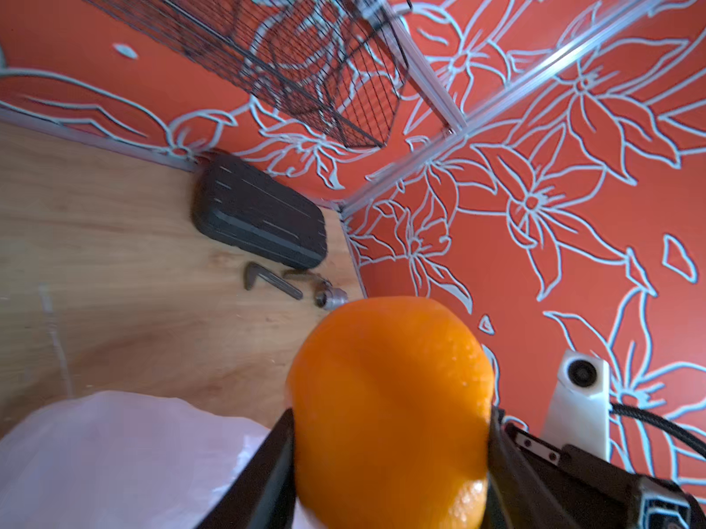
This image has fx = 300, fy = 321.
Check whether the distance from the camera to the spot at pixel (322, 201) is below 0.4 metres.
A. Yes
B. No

B.

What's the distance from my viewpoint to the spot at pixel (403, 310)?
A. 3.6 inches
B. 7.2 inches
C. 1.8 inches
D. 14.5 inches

A.

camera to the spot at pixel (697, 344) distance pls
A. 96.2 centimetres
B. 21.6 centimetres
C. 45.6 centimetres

C.

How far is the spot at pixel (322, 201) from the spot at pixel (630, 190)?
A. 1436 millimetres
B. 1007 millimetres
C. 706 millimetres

C.

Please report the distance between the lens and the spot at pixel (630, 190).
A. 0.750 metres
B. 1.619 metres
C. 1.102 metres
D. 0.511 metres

D.

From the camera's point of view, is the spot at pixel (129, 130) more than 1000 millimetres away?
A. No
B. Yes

A.

